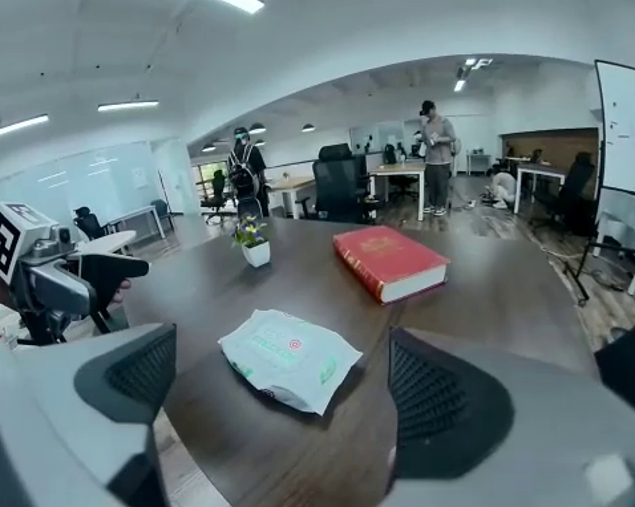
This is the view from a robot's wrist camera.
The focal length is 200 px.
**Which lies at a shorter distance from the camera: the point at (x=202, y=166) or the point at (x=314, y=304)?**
The point at (x=314, y=304)

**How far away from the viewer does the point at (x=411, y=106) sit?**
About 4.2 meters

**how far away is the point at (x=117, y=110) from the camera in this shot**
About 2.6 meters

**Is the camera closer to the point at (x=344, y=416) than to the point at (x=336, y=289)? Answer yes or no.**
Yes

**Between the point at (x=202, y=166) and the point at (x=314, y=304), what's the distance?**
About 5.7 meters

